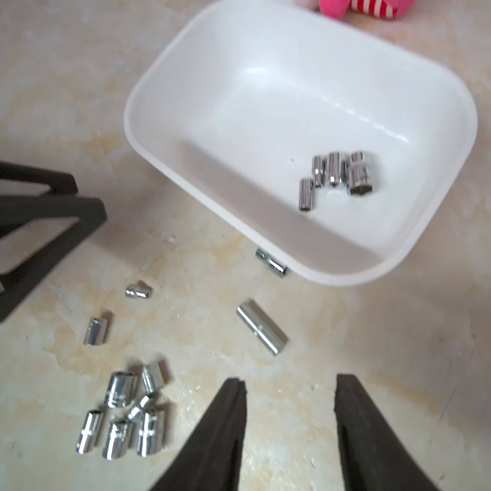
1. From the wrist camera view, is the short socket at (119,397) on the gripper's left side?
yes
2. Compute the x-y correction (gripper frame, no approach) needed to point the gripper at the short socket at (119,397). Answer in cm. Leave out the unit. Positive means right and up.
-12.9, -10.6
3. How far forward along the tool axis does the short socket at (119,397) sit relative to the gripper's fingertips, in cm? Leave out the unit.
7.5
